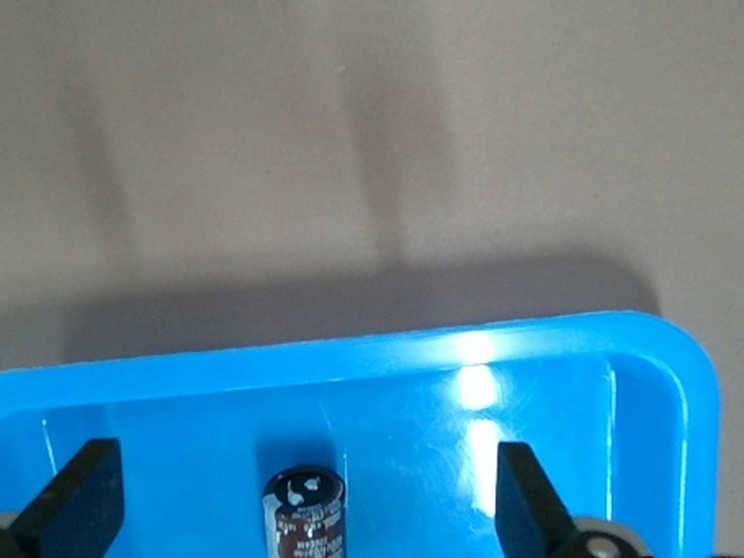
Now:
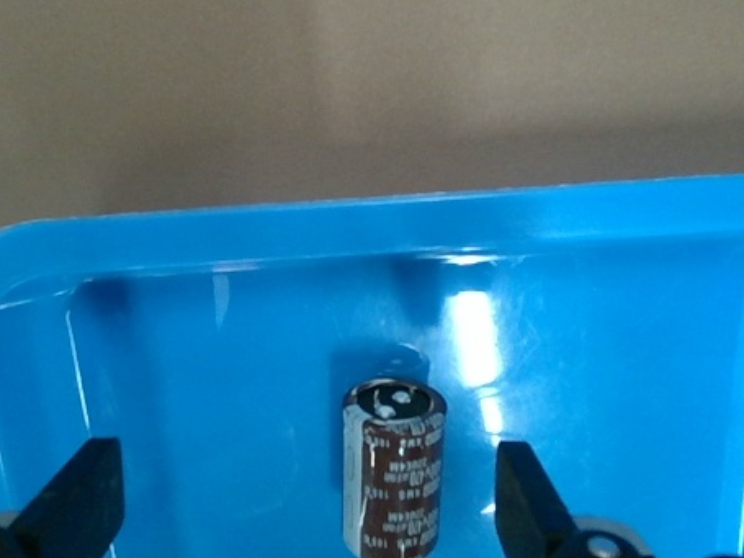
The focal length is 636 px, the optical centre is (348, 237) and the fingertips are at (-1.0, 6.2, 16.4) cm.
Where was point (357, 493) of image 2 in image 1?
out of view
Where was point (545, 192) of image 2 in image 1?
[430, 334]
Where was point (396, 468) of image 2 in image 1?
[302, 546]
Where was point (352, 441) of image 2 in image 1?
[269, 524]
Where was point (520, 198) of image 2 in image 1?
[411, 339]
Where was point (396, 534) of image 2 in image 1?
out of view
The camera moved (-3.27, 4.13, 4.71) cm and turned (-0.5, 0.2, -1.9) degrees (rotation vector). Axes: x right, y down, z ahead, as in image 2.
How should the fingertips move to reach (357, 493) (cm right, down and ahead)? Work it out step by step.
In image 1: out of view, so can't triangulate
Depth ≈ 17.8 cm
Right of the camera = (x - centre x) × depth / focal length = (357 - 348) × 17.8 / 636 = 0.3 cm
Down from the camera = (y - centre y) × depth / focal length = (493 - 237) × 17.8 / 636 = 7.2 cm
From the fingertips = (right, down, depth) - fingertips = (0.3, 7.2, 17.8) - (-1.0, 6.2, 16.4) = (1.3, 1.0, 1.4) cm
Between the fingers? maybe
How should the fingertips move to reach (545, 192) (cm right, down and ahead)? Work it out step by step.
In image 1: (430, 334)
Lens distortion: small
Without the rotation = (430, 334) rotated by (0.5, -0.2, 1.9) degrees = (424, 331)
Shift in y = 331 - 192 = 139 px
Pixels from centre = 331 - 237 = 94 px
Depth = (focal length × move down - pixels from centre × move ahead) / shift = (636 × 4.13 - 94 × 4.71) / 139 = (2626.68 - 442.74) / 139 = 2183.94 / 139 = 15.7 cm
Right of the camera = (x - centre x) × depth / focal length = (545 - 348) × 15.7 / 636 = 4.9 cm
Down from the camera = (y - centre y) × depth / focal length = (192 - 237) × 15.7 / 636 = -1.1 cm
From the fingertips = (right, down, depth) - fingertips = (4.9, -1.1, 15.7) - (-1.0, 6.2, 16.4) = (5.9, -7.3, -0.7) cm
Between the fingers? no
